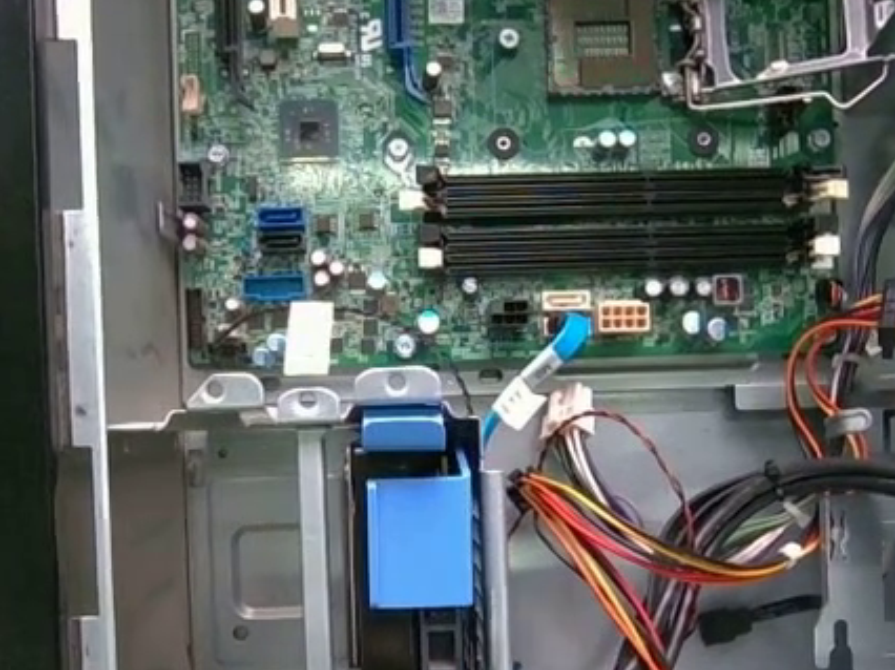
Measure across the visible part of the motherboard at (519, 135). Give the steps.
Real span ≈ 24.4 cm
Edges: (179, 142), (834, 130)
Span in the image = √((834 - 179)² + (142 - 130)²) = 655 px
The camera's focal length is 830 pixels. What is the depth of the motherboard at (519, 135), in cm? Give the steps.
Depth = focal length × real span / span in the image = 830 × 24.4 / 655 = 30.9 cm
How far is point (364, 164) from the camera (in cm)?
30.5
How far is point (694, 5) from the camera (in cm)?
30.4
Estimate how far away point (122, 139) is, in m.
0.25
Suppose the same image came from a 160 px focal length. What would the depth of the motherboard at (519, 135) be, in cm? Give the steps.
Depth = focal length × real span / span in the image = 160 × 24.4 / 655 = 6.0 cm
